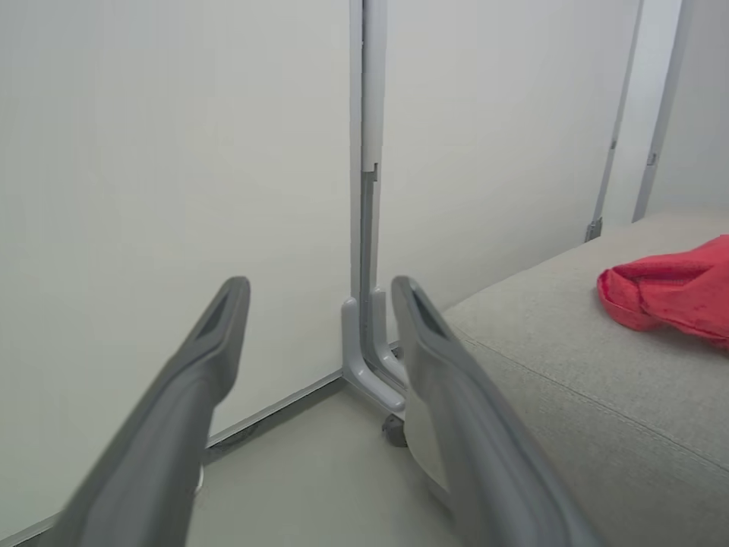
**Question:** What's the depth of the garment at pixel (711, 292) in this frame? (Unit: millimetres)
**Answer:** About 371 mm.

**Question:** What depth would a depth sensor at the camera report for the seat at pixel (604, 403)? (Unit: millimetres)
**Answer:** About 365 mm.

**Question:** At what distance from the camera does the point at (227, 101) appear? (Unit: millimetres)
**Answer:** About 481 mm.

**Question:** does the point at (616, 131) sit closer to the lens than the point at (680, 226) does
**Answer:** No.

**Question:** In this picture, how far from the camera is the point at (493, 309)? (Unit: millimetres)
**Answer:** About 507 mm.

**Question:** What is the direct line distance between the point at (227, 101) and the garment at pixel (711, 292)? (Unit: millimetres)
**Answer:** About 586 mm.

